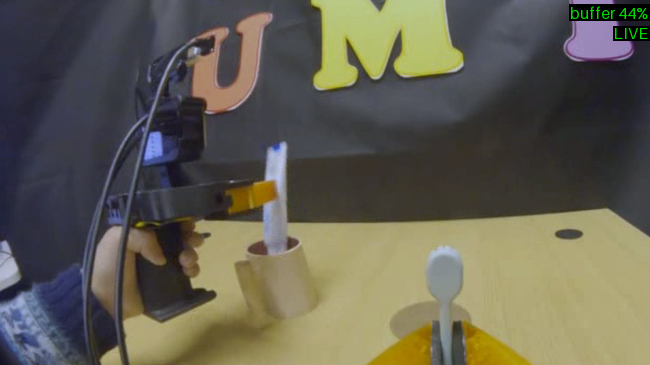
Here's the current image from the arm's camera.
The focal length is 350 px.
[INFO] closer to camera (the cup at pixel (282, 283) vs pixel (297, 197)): cup at pixel (282, 283)
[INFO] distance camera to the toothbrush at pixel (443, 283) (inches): 4.8
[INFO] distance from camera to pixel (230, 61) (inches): 36.8
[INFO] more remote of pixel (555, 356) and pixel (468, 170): pixel (468, 170)
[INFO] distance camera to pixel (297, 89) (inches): 32.4
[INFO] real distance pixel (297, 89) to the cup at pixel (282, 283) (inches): 23.6
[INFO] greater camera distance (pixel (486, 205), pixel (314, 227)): pixel (314, 227)
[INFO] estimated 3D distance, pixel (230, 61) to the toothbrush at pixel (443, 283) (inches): 38.7
